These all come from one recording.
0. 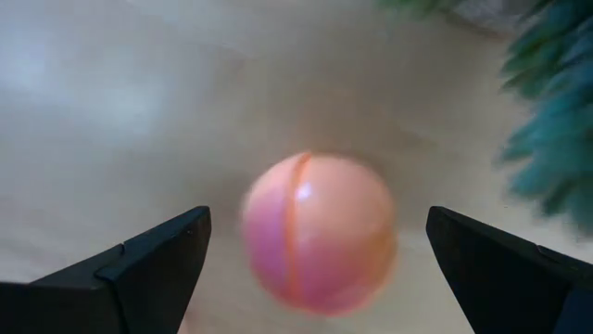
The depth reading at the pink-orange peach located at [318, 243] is 86 millimetres.
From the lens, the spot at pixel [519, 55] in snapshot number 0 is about 117 millimetres away.
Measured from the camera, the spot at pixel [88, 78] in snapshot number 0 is 114 millimetres away.
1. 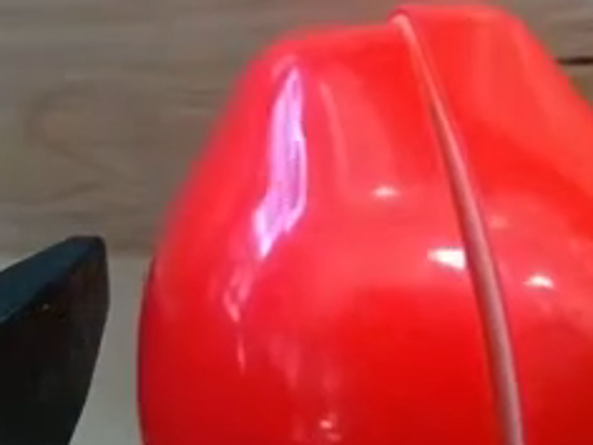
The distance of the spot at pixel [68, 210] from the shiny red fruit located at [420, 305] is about 63 millimetres.
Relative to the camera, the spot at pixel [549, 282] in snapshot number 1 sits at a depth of 75 millimetres.
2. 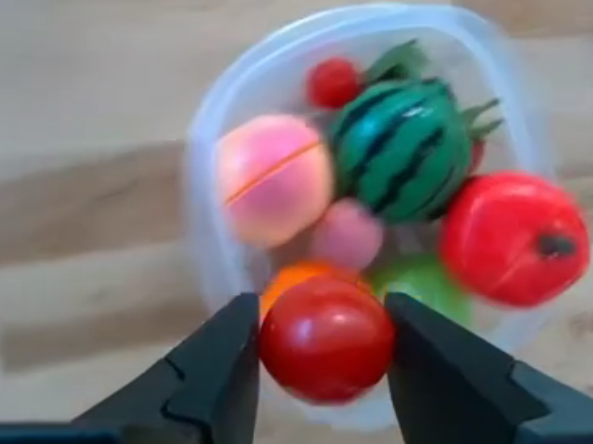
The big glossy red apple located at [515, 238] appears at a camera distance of 205 millimetres.
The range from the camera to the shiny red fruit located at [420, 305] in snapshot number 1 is 75 millimetres.
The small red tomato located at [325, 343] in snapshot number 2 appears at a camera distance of 92 millimetres.
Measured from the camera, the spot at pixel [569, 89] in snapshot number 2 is 333 millimetres away.
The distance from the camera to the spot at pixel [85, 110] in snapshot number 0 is 116 millimetres.
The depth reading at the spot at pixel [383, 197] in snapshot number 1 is 77 millimetres.
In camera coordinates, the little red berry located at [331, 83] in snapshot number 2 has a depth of 241 millimetres.
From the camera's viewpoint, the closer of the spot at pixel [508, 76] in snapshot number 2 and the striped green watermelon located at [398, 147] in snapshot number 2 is the striped green watermelon located at [398, 147] in snapshot number 2.
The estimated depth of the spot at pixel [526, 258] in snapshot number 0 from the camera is 68 millimetres.
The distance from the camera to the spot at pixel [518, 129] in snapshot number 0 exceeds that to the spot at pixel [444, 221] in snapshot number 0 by 25 millimetres.
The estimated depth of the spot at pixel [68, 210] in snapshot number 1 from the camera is 119 millimetres.
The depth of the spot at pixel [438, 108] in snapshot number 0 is 119 millimetres.
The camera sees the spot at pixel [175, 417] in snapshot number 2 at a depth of 57 millimetres.
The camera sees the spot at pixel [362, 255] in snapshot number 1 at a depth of 76 millimetres.
